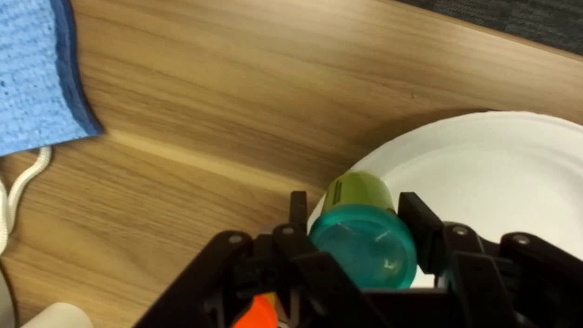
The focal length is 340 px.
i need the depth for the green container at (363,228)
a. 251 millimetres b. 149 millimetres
b
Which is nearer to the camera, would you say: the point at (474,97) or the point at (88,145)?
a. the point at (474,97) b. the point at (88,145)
a
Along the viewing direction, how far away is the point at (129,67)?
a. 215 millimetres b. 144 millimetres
a
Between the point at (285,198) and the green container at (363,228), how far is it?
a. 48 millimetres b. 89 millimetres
b
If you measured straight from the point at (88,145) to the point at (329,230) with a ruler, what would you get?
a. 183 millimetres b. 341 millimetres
a
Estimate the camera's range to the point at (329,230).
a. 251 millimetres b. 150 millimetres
b
